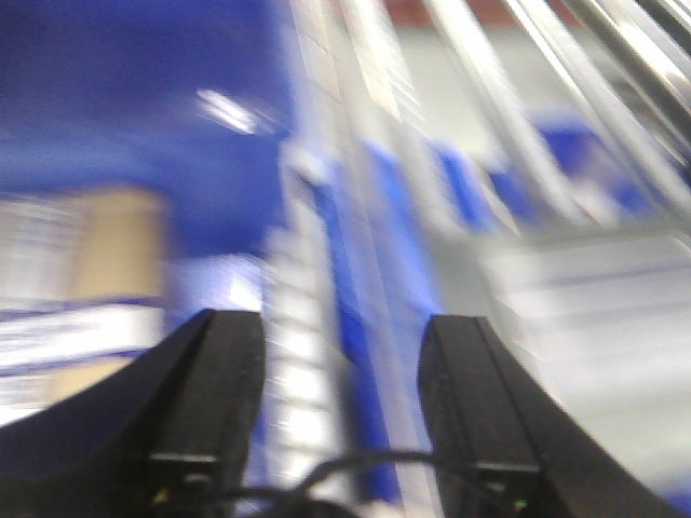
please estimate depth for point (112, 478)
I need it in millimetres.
Looking through the camera, point (112, 478) is about 67 millimetres away.

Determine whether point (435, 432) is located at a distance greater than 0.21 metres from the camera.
no

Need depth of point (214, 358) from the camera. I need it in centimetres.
The depth of point (214, 358) is 9.9 centimetres.

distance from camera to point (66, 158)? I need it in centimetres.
The depth of point (66, 158) is 33.6 centimetres.

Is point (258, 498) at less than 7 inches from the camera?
yes

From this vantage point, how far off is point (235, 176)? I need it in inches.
Looking through the camera, point (235, 176) is about 15.6 inches away.

